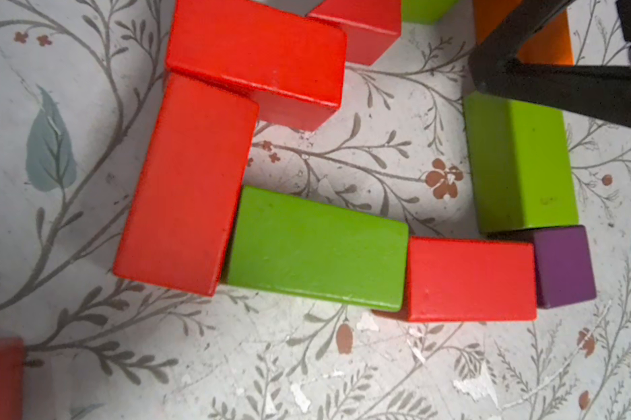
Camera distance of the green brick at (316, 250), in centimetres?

14.6 centimetres.

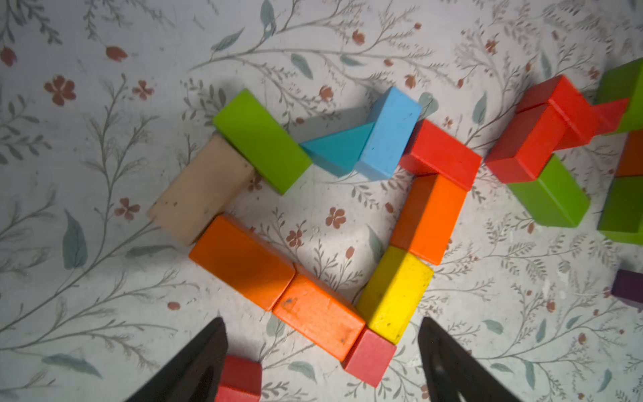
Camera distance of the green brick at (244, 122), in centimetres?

13.8 centimetres.

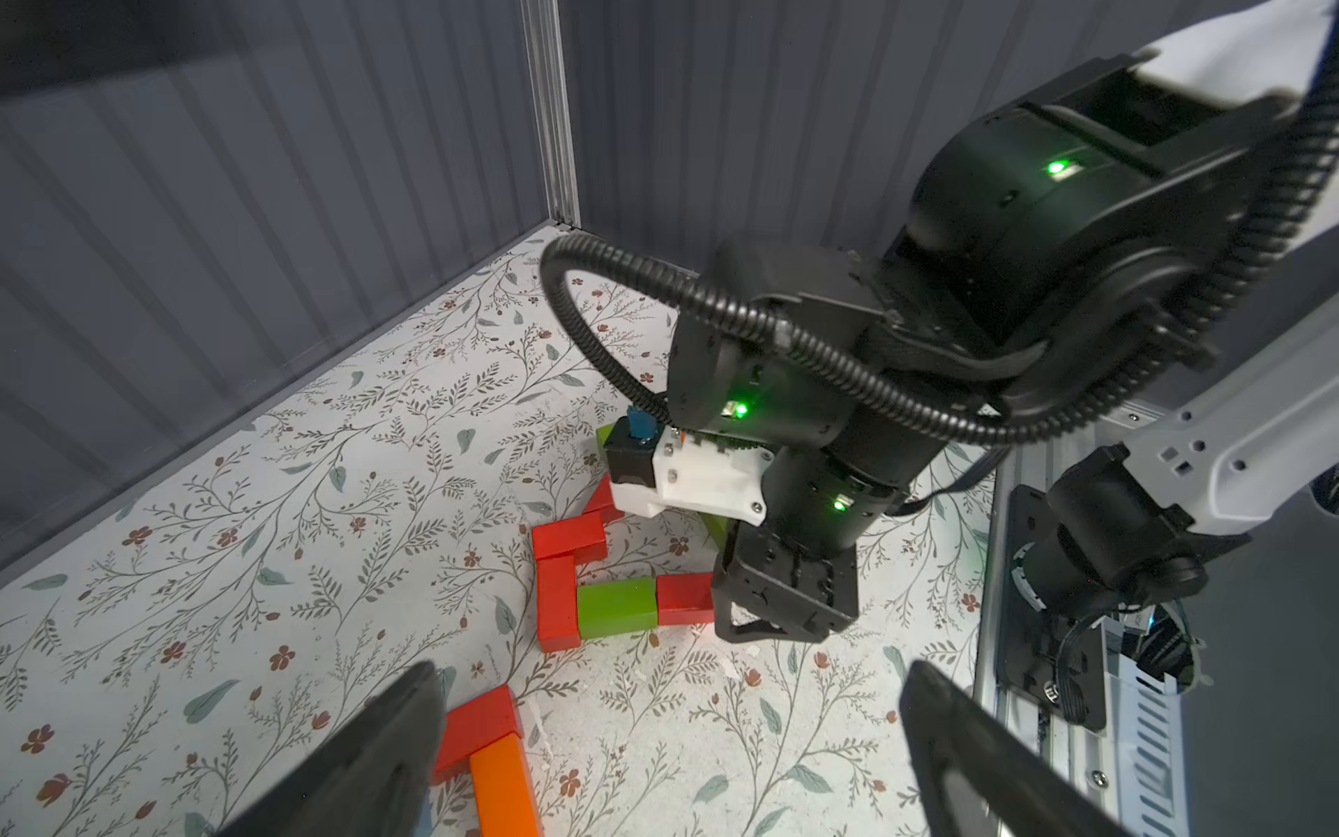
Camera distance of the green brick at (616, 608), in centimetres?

35.8 centimetres.

